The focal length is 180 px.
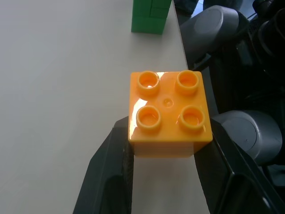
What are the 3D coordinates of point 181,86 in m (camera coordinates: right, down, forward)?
(0.016, -0.009, 0.073)

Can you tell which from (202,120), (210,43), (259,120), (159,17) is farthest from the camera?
(210,43)

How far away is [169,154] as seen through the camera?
0.088 m

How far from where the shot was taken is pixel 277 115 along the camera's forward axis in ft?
0.840

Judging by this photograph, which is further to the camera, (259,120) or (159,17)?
(259,120)

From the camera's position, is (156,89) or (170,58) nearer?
(156,89)

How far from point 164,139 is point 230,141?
2.6 centimetres

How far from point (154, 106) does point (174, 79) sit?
1.6 cm

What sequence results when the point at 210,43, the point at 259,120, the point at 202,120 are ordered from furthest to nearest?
the point at 210,43 → the point at 259,120 → the point at 202,120

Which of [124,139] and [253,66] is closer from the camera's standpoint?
[124,139]

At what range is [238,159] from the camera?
0.061m

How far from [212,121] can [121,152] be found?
0.044 meters

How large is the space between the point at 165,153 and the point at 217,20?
33.1 cm

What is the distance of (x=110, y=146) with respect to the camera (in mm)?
69

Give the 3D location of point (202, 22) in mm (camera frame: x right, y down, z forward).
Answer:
(121, -172, 351)

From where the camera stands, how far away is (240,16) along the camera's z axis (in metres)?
0.325

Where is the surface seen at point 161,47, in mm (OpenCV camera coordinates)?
(18, -60, 173)

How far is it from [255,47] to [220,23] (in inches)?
3.43

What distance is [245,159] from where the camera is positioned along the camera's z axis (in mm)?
61

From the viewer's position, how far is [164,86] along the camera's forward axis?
79 millimetres

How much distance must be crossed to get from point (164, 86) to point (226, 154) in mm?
37

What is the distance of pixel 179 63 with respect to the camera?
16.7 cm

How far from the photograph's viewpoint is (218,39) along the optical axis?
0.340 metres
